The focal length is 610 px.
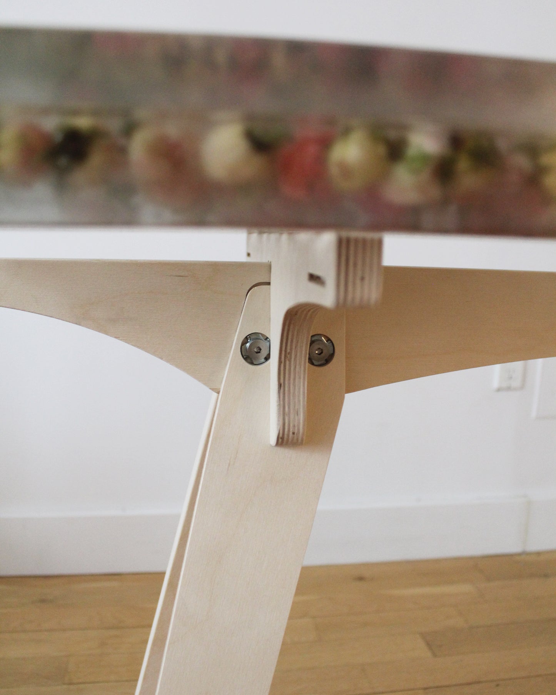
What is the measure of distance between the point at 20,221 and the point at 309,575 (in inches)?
47.7

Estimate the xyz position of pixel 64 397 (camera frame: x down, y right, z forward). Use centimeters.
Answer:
(10, -43, 125)

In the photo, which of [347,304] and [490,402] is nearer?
[347,304]

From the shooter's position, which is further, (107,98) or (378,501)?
(378,501)

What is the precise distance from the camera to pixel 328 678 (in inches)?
40.3

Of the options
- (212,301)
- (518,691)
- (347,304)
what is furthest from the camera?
(518,691)

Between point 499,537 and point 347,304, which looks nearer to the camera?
point 347,304

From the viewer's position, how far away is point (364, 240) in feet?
1.06

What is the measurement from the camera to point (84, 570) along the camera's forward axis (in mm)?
1304

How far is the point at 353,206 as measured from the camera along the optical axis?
0.26 metres

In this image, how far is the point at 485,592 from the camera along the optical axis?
1284 millimetres

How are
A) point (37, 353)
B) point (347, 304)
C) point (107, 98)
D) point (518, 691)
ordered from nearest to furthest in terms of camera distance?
1. point (107, 98)
2. point (347, 304)
3. point (518, 691)
4. point (37, 353)

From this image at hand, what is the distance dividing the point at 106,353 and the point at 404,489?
714 millimetres

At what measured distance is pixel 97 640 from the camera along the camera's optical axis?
3.62 feet

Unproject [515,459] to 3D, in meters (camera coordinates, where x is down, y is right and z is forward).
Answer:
(0.26, 0.54, 1.41)

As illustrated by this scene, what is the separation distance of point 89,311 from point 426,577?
3.67 feet

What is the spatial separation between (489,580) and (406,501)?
237 mm

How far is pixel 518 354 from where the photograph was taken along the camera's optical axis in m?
0.52

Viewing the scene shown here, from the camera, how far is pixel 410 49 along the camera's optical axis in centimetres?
26

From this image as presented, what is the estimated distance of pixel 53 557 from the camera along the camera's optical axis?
1293mm

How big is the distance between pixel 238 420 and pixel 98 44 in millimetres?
288

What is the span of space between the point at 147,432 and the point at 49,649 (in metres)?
0.42

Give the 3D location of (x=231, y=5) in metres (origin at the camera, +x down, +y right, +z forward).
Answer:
(-0.62, -0.08, 1.12)
